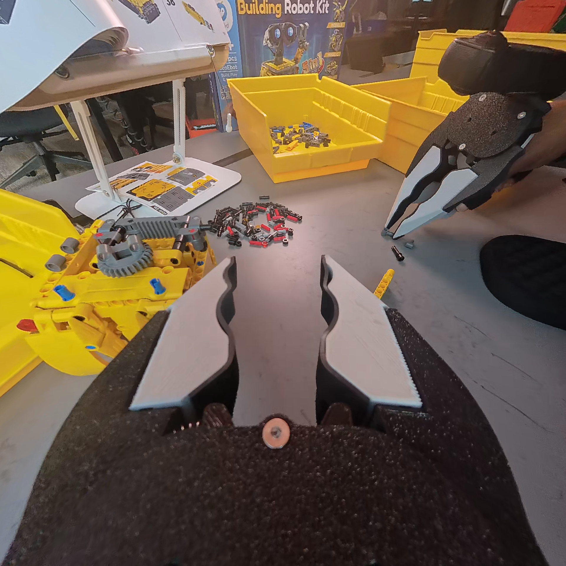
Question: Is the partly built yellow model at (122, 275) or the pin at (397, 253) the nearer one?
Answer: the partly built yellow model

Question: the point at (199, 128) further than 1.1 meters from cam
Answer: yes

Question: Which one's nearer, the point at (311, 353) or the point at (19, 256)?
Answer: the point at (311, 353)

